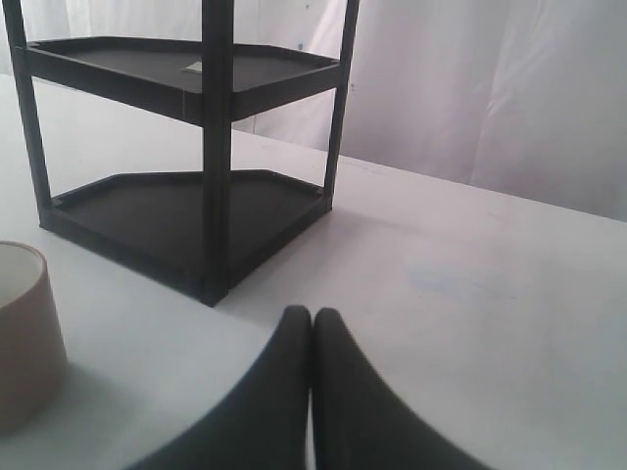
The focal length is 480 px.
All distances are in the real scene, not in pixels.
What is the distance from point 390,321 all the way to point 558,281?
8.21 inches

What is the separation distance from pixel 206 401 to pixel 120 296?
14.6 cm

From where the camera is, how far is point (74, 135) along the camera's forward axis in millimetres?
765

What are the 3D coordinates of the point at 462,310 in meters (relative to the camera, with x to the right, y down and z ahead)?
(0.140, 0.090, 0.451)

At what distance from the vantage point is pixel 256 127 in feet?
3.22

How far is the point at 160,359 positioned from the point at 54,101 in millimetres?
746

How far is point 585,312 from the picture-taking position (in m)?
0.47

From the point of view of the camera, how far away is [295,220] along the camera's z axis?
0.55 meters

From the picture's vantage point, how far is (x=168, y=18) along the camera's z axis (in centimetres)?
88.1

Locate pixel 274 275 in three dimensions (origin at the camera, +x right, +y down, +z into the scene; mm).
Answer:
(-37, 61, 477)

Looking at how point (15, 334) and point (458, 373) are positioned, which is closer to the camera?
point (15, 334)

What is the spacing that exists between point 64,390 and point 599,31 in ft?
2.44

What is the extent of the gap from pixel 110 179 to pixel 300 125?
42.5 cm

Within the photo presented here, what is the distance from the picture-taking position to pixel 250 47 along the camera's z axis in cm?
55.7

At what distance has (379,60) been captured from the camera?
2.633ft

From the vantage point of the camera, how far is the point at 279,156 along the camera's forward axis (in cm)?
77.5

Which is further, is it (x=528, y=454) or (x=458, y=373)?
(x=458, y=373)

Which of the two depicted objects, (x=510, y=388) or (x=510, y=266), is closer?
(x=510, y=388)

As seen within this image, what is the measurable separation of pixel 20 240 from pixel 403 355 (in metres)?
0.39

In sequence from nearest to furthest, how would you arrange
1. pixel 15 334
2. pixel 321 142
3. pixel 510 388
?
pixel 15 334 < pixel 510 388 < pixel 321 142

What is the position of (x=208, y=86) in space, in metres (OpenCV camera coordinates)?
(-0.073, -0.089, 0.338)

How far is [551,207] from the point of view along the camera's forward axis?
0.69 metres

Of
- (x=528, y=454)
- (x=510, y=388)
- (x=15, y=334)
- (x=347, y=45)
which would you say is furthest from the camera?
(x=347, y=45)
